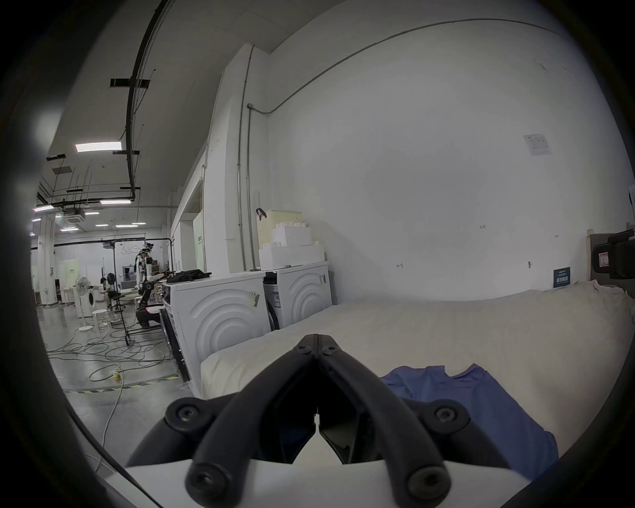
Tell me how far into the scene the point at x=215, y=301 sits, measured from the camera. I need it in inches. 33.1
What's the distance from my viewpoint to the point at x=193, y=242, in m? 3.989
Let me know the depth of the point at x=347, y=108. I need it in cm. 147.4
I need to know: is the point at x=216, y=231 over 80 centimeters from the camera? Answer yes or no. Yes
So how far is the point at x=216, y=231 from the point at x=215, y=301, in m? 1.417
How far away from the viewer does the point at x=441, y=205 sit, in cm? 108.3
